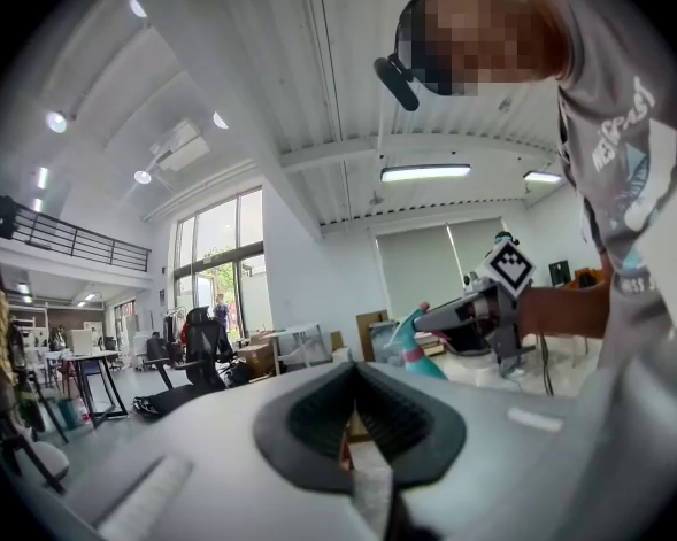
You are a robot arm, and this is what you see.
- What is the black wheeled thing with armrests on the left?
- It is an office chair.
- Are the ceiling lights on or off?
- The ceiling lights are on.
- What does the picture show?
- A wide-angle view past dark gripper jaws shows a bright, high-ceilinged workspace with desks, a chair and tall windows, and a person in a grey printed T-shirt leaning in on the right beside a device with a black-and-white square marker.
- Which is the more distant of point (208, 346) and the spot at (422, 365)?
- point (208, 346)
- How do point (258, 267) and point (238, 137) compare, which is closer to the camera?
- point (238, 137)
